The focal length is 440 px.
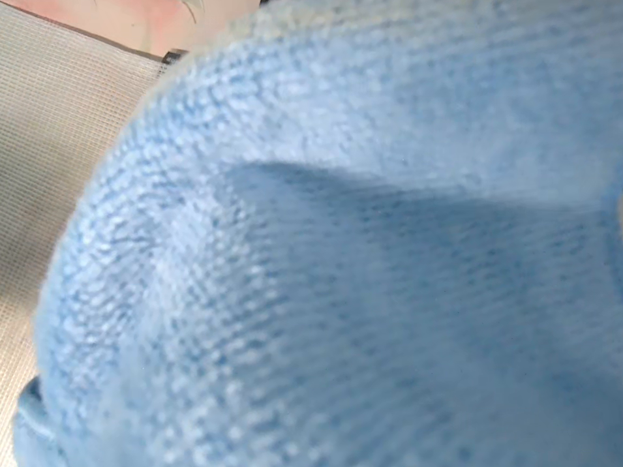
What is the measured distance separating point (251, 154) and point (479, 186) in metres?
0.038

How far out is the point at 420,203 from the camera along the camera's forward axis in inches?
3.07

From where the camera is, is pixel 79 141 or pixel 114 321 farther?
pixel 79 141

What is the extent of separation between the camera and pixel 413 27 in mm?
66

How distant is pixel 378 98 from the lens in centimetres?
6.7

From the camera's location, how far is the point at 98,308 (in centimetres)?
6.9

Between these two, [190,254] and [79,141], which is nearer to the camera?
[190,254]

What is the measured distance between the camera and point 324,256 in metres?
0.067

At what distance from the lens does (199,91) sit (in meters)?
0.064

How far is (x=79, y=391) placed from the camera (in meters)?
0.072

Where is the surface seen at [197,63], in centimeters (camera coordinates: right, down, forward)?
(-1.8, -2.5, 6.7)

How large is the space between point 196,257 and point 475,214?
47mm

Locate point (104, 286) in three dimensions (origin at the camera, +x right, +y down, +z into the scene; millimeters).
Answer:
(-35, 9, 69)

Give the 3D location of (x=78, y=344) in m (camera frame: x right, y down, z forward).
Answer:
(-0.041, 0.018, 0.071)

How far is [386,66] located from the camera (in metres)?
0.065

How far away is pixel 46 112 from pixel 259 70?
27.8cm

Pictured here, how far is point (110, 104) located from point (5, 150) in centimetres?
8.2

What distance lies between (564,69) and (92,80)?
0.938ft

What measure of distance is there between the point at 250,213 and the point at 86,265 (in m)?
0.030

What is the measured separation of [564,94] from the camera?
74mm
